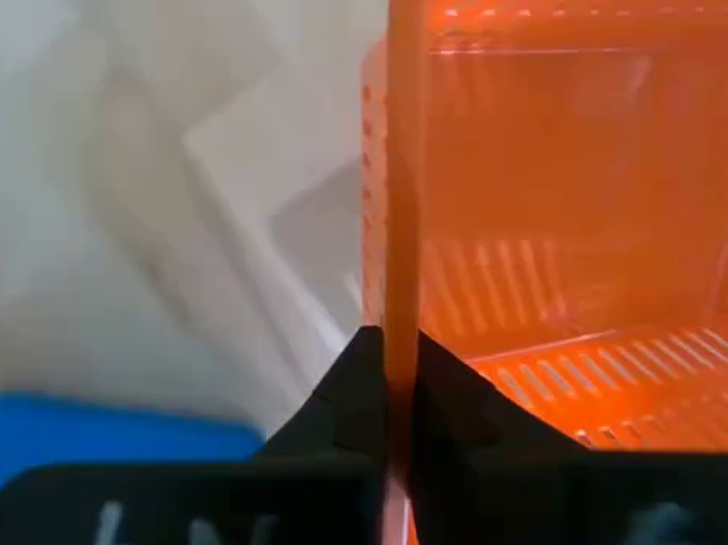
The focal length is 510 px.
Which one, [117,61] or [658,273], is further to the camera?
[658,273]

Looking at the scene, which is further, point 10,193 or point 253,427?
point 253,427

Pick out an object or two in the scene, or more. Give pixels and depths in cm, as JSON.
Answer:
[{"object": "thin orange basket wall", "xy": [402, 225], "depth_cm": 7.9}]

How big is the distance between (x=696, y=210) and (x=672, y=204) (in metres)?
0.010

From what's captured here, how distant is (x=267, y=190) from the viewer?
0.589 ft

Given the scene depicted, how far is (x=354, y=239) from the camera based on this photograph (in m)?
0.190

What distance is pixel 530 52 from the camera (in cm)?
16.3

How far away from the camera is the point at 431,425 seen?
0.070 meters

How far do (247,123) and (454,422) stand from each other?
13.3cm

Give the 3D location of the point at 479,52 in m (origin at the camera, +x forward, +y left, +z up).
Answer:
(0.160, -0.035, 0.068)

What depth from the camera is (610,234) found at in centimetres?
19.2

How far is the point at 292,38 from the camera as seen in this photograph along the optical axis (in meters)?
0.158

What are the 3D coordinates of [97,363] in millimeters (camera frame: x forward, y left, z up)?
(207, 113, -39)

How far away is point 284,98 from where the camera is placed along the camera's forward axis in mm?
166

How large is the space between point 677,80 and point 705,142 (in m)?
0.026

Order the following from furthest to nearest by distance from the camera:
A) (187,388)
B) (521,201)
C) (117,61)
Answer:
1. (187,388)
2. (521,201)
3. (117,61)

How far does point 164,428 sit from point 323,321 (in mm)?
86

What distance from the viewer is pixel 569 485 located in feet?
0.125
